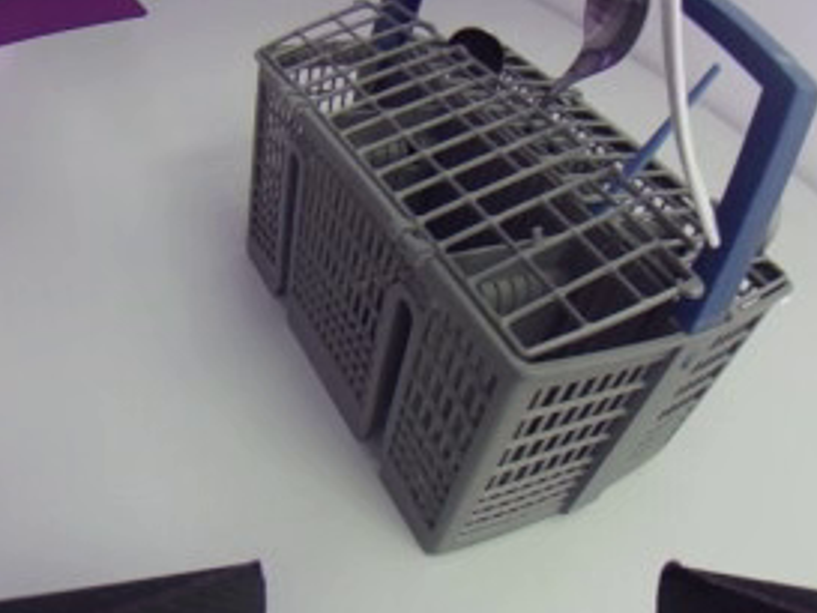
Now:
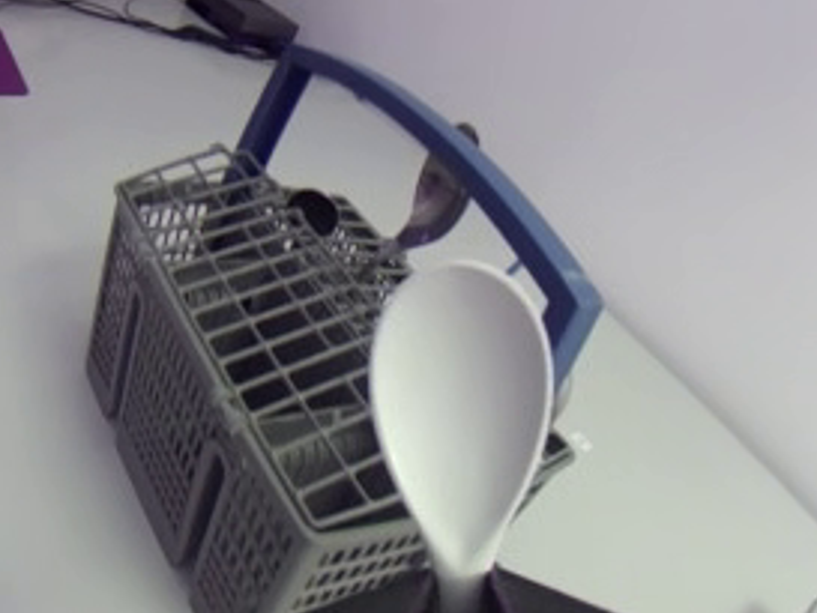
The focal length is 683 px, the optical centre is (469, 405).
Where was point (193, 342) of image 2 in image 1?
[363, 181]
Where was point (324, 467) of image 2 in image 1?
[529, 293]
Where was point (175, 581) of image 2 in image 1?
[361, 455]
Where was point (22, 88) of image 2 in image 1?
[139, 10]
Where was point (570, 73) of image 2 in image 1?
out of view
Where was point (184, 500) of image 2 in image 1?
[367, 363]
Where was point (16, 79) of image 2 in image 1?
[131, 3]
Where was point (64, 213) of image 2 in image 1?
[204, 112]
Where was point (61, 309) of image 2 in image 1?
[213, 199]
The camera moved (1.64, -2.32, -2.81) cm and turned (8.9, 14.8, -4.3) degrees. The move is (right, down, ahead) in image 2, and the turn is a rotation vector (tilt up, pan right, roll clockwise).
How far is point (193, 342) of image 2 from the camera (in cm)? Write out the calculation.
In image 1: (363, 181)
Lens distortion: too large to triangulate
Depth ≈ 24.1 cm
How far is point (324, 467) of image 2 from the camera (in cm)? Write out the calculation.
In image 1: (529, 293)
Lens distortion: small
Without the rotation = (529, 293) rotated by (-8.9, -14.8, 4.3) degrees = (356, 398)
Disparity in y = 398 - 467 = -69 px
Pixels from centre = 398 - 405 = -7 px
Depth = (focal length · move down - pixels from centre · move ahead) / disparity = (683 · (-2.32) - (-7) · (-2.81)) / (-69) = (-1584.56 - 19.67) / (-69) = -1604.23 / (-69) = 23.2 cm
